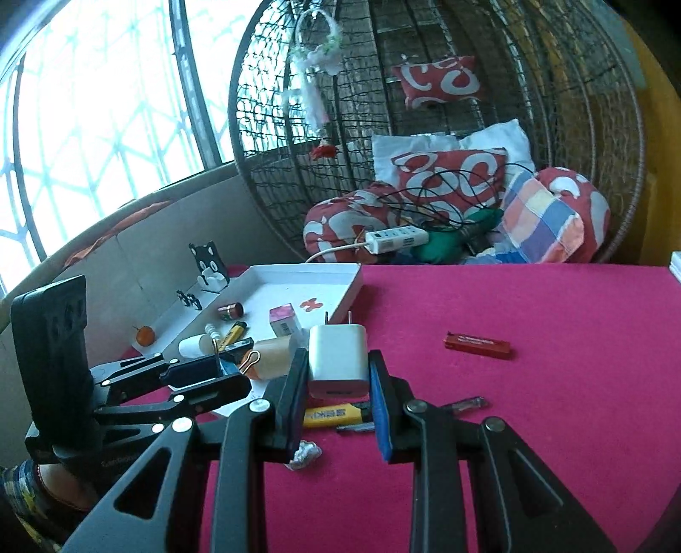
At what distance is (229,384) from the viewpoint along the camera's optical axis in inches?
5.76

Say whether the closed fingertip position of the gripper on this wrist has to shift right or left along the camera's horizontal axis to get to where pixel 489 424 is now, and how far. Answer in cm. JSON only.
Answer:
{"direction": "right", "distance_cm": 4.7}

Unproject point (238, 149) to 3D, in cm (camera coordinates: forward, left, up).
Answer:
(54.7, 24.2, 33.8)

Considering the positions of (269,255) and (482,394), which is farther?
(269,255)

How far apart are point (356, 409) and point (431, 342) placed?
124 millimetres

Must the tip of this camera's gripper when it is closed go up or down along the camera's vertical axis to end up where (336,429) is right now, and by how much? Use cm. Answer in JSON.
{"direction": "down", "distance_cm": 10.3}

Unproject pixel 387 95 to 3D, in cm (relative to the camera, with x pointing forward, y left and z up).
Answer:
(77.2, -18.5, 71.9)

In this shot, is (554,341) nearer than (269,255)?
Yes

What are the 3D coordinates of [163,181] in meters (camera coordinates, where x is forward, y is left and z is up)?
(0.700, 0.594, 0.363)

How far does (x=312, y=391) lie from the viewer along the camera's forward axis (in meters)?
0.109

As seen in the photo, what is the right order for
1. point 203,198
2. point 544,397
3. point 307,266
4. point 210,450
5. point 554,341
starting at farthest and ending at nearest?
point 203,198 > point 307,266 > point 554,341 > point 544,397 > point 210,450

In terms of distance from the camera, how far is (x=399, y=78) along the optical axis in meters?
0.693

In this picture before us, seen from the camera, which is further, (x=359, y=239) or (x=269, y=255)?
(x=269, y=255)

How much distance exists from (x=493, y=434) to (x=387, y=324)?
285 mm

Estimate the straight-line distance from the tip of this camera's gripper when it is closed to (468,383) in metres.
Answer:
0.178

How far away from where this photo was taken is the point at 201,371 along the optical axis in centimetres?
16.8

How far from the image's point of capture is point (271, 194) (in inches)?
24.73

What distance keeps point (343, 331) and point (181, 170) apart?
95.5 centimetres

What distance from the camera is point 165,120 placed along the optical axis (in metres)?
0.649

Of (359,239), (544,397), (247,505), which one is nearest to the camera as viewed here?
(247,505)

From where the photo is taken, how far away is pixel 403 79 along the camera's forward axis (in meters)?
0.687

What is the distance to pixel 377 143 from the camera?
2.729 feet

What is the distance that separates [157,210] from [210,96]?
26.73 inches

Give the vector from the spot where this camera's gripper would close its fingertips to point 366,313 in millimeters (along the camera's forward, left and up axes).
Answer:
(246, -41, -1)

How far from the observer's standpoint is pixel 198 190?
641 millimetres

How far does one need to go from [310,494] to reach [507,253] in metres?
0.509

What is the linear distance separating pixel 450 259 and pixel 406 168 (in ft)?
1.376
